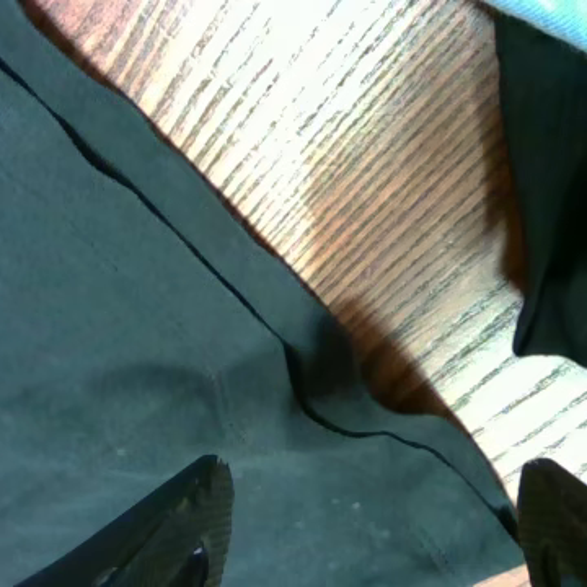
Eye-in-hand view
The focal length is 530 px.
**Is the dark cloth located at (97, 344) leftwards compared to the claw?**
Yes

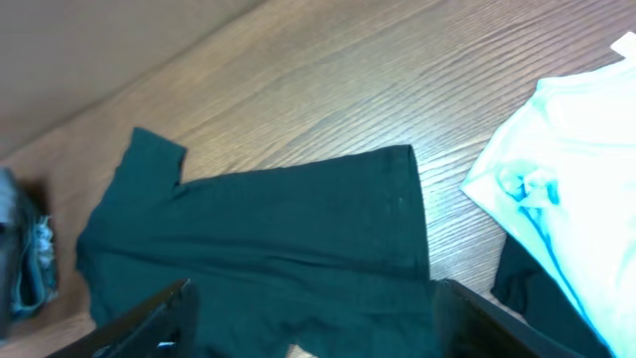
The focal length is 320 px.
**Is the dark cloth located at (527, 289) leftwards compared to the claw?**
No

